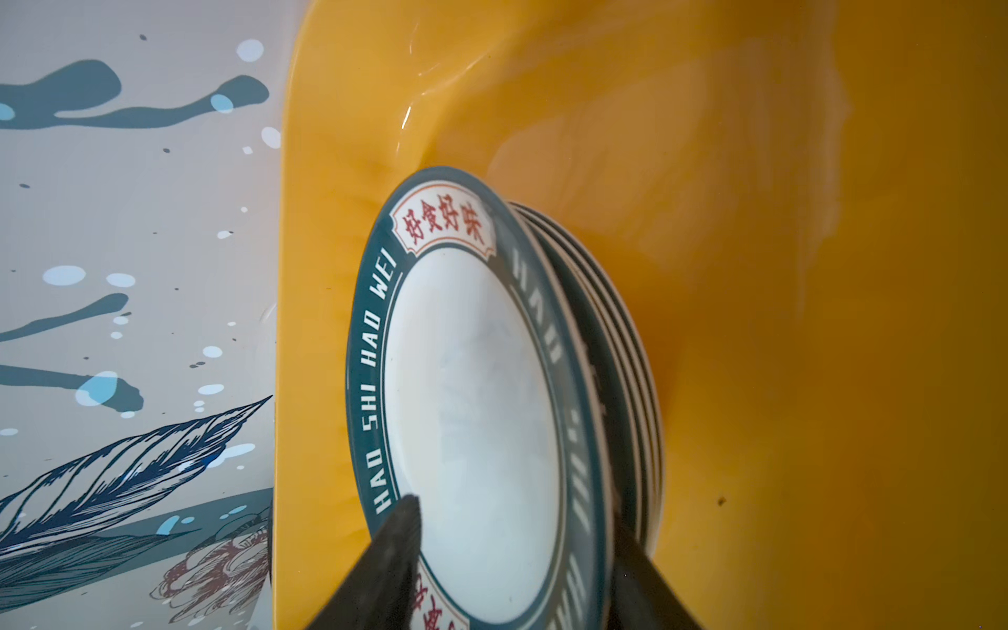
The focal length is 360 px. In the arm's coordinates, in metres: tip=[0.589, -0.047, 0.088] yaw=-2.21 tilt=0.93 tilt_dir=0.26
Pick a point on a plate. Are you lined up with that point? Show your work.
Plate: pixel (474, 421)
Where the gripper would land, going straight down: (540, 491)
Offset right in the picture ≈ -0.039 m
Offset up in the picture ≈ 0.012 m
Picture right, in the arm's axes = (cos(yaw), sin(yaw)) = (cos(-2.21), sin(-2.21)) = (-0.597, -0.803)
Picture up, in the arm's axes = (-sin(yaw), cos(yaw)) = (0.803, -0.597)
Move = offset right × picture right + offset up × picture up = -0.039 × (-0.597, -0.803) + 0.012 × (0.803, -0.597) = (0.033, 0.024) m
Target = tip + move = (0.589, -0.047) + (0.033, 0.024) = (0.622, -0.023) m
Length of the move = √(0.033² + 0.024²) = 0.041 m
Lined up (within 0.02 m)? 0.041 ≥ 0.02, so no
